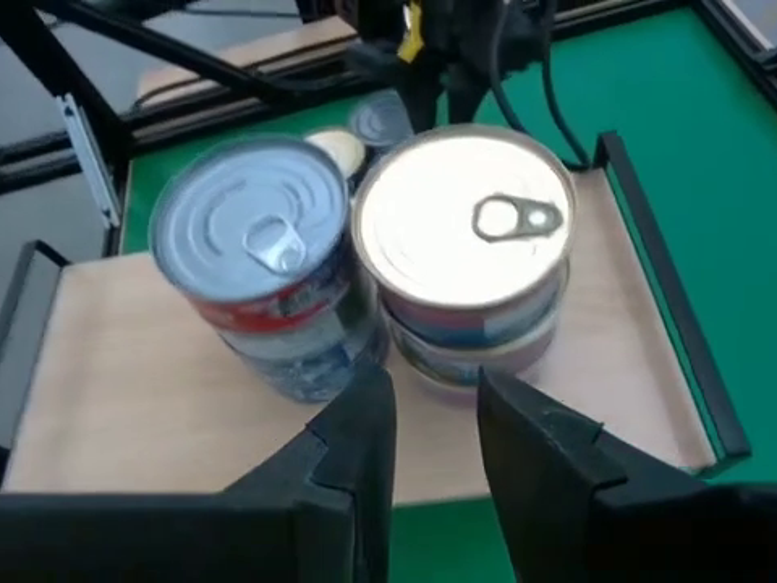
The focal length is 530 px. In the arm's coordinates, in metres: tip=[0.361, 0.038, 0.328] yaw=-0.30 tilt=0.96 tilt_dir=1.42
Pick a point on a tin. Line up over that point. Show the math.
Tin: pixel (248, 242)
Where the gripper would land: (495, 566)
Offset right in the picture ≈ -0.079 m
Offset up in the picture ≈ 0.091 m
Picture right, in the arm's axes = (cos(yaw), sin(yaw)) = (cos(-0.30), sin(-0.30)) = (0.955, -0.296)
Picture up, in the arm's axes = (-sin(yaw), cos(yaw)) = (0.296, 0.955)
Move = offset right * picture right + offset up * picture up = -0.079 * (0.955, -0.296) + 0.091 * (0.296, 0.955) = (-0.049, 0.110) m
Goal = tip + move = (0.361, 0.038) + (-0.049, 0.110) = (0.312, 0.148) m
Distance to move = sqrt((-0.049)^2 + 0.110^2) = 0.120 m
Already lined up (within 0.02 m)? 0.120 >= 0.02, so no
